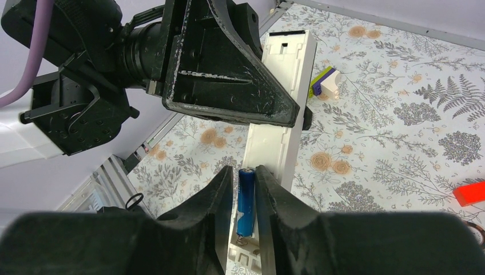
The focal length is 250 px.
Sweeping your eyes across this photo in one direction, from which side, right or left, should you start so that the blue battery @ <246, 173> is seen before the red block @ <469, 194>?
left
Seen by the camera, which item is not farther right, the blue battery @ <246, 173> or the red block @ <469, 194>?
the blue battery
